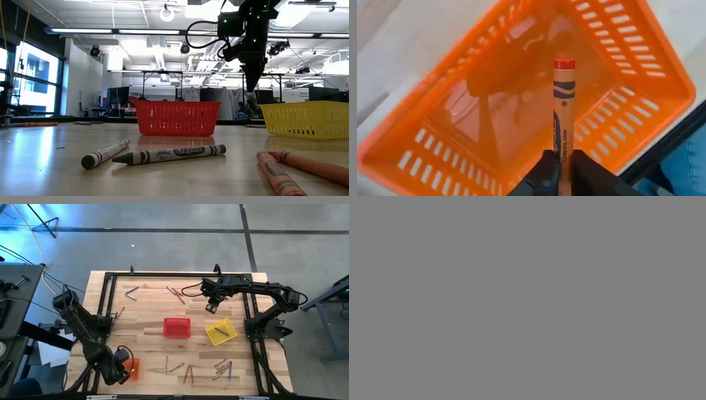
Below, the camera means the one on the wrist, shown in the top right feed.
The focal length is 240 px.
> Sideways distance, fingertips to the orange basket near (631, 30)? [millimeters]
Right: 38 mm
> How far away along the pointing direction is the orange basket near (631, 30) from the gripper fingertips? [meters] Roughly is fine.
0.05 m
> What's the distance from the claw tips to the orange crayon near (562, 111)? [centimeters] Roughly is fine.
3 cm
